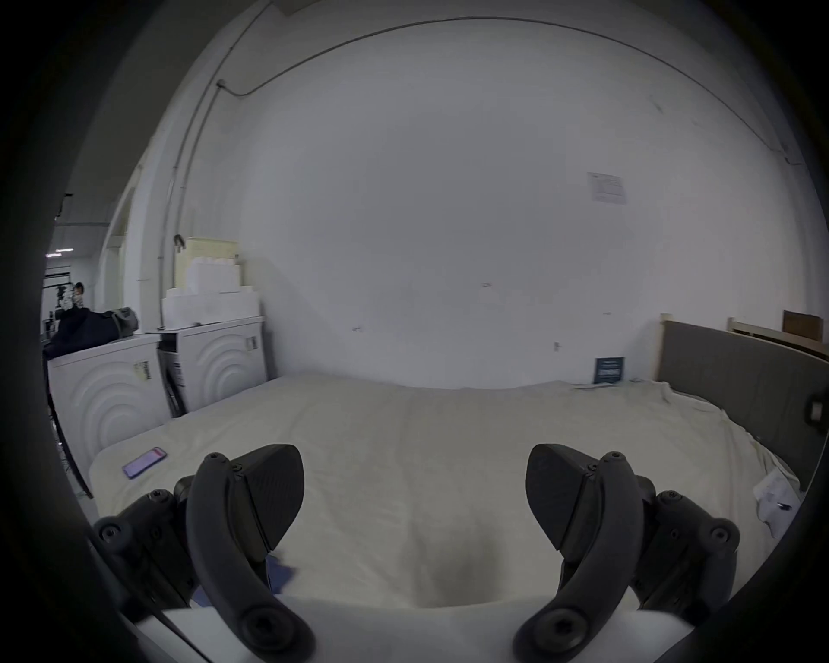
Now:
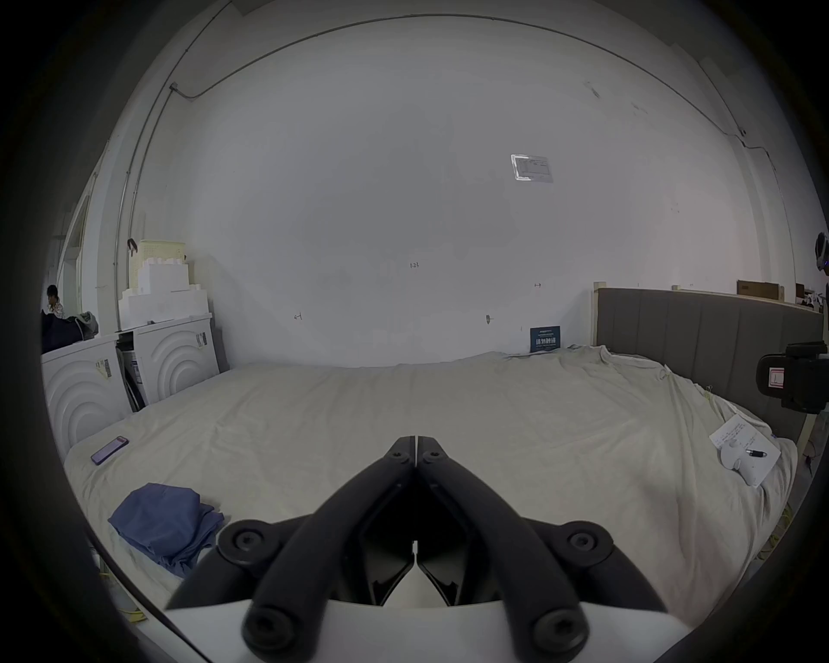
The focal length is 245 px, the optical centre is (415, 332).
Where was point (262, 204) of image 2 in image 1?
[320, 208]
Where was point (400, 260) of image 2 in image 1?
[470, 279]
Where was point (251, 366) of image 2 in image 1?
[304, 376]
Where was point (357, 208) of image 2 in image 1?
[425, 220]
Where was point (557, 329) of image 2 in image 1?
[621, 360]
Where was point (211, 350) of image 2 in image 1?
[261, 355]
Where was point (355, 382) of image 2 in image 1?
[419, 407]
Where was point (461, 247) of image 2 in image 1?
[534, 269]
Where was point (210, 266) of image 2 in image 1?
[262, 268]
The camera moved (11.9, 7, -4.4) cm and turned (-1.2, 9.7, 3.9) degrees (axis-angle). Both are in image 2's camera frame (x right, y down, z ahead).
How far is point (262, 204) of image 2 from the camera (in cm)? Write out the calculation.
Same point in image 1: (320, 208)
Lens distortion: too large to triangulate
Depth by eye ≈ 112.2 cm
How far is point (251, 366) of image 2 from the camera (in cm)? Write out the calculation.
Same point in image 1: (304, 376)
Lens distortion: too large to triangulate
Depth by eye ≈ 116.7 cm
